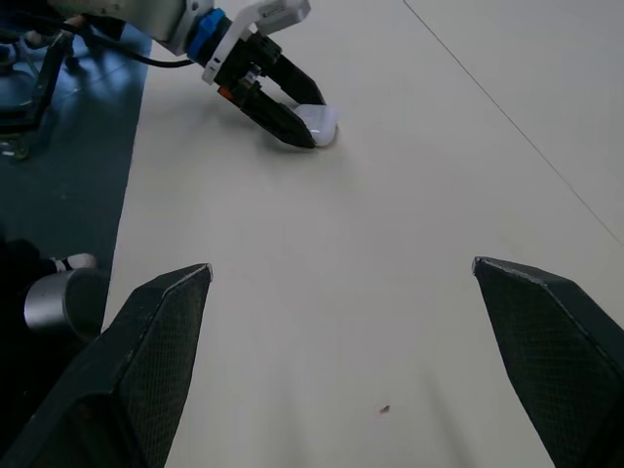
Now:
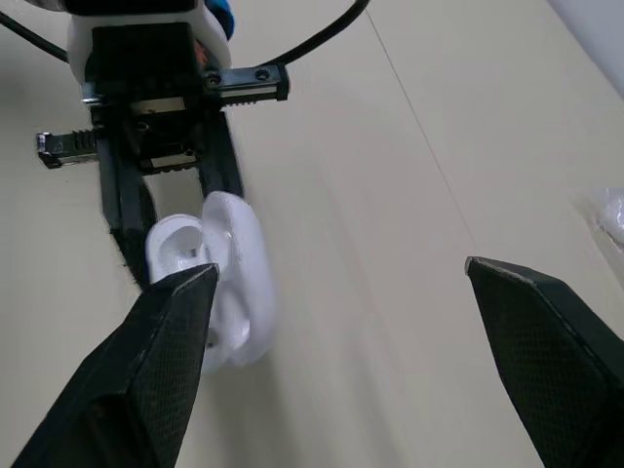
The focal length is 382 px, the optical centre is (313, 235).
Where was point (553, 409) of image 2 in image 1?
on the gripper
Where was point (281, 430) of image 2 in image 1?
out of view
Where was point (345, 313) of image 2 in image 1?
hidden
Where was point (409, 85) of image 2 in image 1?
[541, 135]
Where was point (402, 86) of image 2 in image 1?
[534, 137]
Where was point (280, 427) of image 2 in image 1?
out of view
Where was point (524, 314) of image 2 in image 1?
on the gripper
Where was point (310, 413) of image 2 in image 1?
out of view
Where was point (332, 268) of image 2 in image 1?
hidden
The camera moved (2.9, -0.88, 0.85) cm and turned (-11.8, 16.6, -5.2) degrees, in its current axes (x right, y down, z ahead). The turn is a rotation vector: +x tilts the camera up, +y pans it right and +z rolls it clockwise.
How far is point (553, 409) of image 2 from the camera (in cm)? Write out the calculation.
In image 1: it moves with the camera, so can't triangulate
Depth ≈ 6.7 cm
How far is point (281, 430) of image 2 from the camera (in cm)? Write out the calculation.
In image 1: out of view, so can't triangulate
Depth ≈ 21.6 cm
